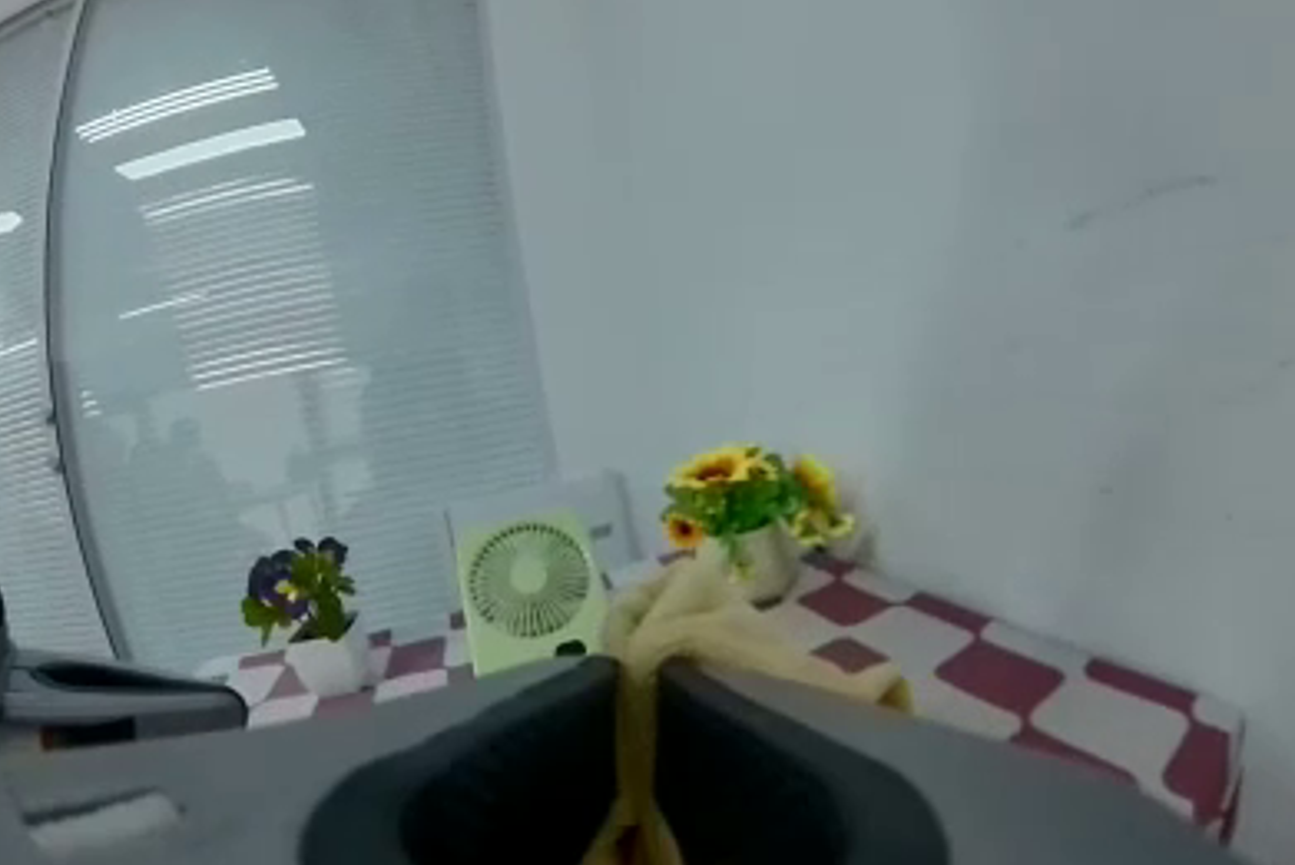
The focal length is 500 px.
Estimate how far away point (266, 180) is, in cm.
84.6
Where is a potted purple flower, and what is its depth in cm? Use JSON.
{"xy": [299, 588], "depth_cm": 39.7}
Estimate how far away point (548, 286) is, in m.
0.997
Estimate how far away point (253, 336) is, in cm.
85.5
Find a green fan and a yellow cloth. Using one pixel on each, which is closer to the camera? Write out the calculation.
Green fan: at (528, 581), depth ~ 44.8 cm
Yellow cloth: at (654, 634), depth ~ 11.2 cm
Compare the depths: 11.2 < 44.8
Closer to the camera: yellow cloth
